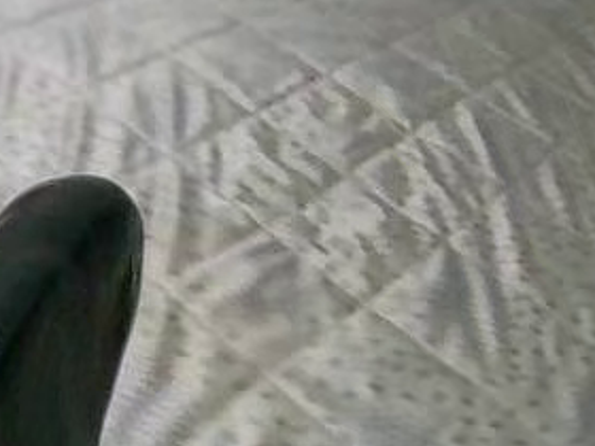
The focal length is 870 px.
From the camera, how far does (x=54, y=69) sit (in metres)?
0.700

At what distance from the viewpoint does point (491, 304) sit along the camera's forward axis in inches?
24.00

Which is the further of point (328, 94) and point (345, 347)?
point (328, 94)

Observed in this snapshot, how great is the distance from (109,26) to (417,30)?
0.986 feet

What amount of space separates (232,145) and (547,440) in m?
0.318

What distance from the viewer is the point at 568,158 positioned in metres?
0.756

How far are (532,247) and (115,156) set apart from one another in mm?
322

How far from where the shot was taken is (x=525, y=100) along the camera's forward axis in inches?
31.79

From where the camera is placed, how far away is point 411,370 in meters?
0.555

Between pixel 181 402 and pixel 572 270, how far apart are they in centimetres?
31.9

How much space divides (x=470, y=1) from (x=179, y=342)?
567mm

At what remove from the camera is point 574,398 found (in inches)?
22.24

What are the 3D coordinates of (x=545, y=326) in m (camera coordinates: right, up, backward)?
(0.176, -0.073, -0.605)

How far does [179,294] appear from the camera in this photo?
0.564 m

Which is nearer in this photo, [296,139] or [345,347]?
[345,347]

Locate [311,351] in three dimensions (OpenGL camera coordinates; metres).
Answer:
(0.010, -0.081, -0.552)

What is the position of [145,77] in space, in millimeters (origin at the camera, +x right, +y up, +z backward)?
(-123, 119, -713)

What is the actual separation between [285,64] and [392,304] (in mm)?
275

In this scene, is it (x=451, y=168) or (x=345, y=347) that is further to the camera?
(x=451, y=168)

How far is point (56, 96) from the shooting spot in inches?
26.69

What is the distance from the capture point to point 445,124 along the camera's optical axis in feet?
2.464
